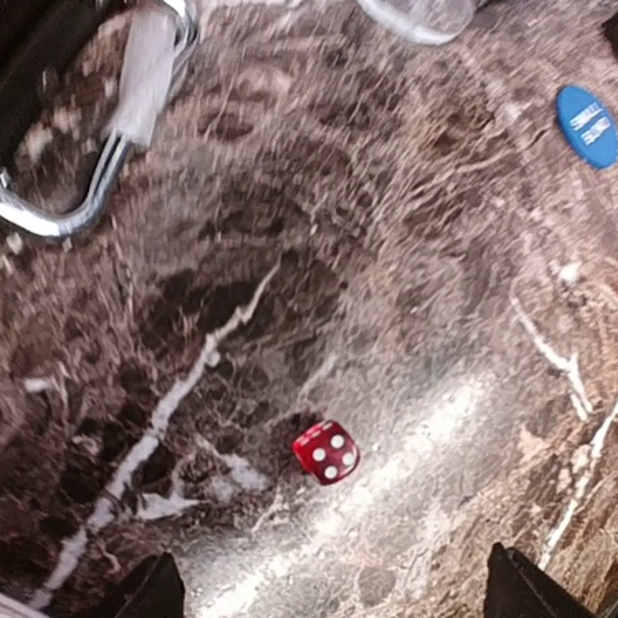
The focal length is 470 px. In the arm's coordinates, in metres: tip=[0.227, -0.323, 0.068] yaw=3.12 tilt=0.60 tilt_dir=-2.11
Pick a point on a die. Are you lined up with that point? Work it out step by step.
Die: at (326, 451)
Spot straight below the gripper: (276, 509)
Error right in the image ≈ 0.013 m
Error up in the image ≈ 0.022 m
Image right, in the arm's axes = (cos(yaw), sin(yaw)) = (cos(3.12), sin(3.12)) = (-1.000, 0.022)
Image up, in the arm's axes = (-sin(yaw), cos(yaw)) = (-0.022, -1.000)
Move = error right × image right + error up × image up = 0.013 × (-1.000, 0.022) + 0.022 × (-0.022, -1.000) = (-0.013, -0.022) m
Target = tip + move = (0.227, -0.323) + (-0.013, -0.022) = (0.214, -0.345) m
Distance to move = √((-0.013)² + (-0.022)²) = 0.026 m
Lined up (within 0.02 m)? 0.026 ≥ 0.02, so no
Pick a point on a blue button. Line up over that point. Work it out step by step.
Blue button: at (585, 119)
Spot straight below the gripper: (276, 509)
Error right in the image ≈ 0.163 m
Error up in the image ≈ 0.174 m
Image right, in the arm's axes = (cos(yaw), sin(yaw)) = (cos(3.12), sin(3.12)) = (-1.000, 0.022)
Image up, in the arm's axes = (-sin(yaw), cos(yaw)) = (-0.022, -1.000)
Move = error right × image right + error up × image up = 0.163 × (-1.000, 0.022) + 0.174 × (-0.022, -1.000) = (-0.167, -0.170) m
Target = tip + move = (0.227, -0.323) + (-0.167, -0.170) = (0.060, -0.493) m
Distance to move = √((-0.167)² + (-0.170)²) = 0.238 m
Lined up to begin with (within 0.02 m)? 0.238 ≥ 0.02, so no
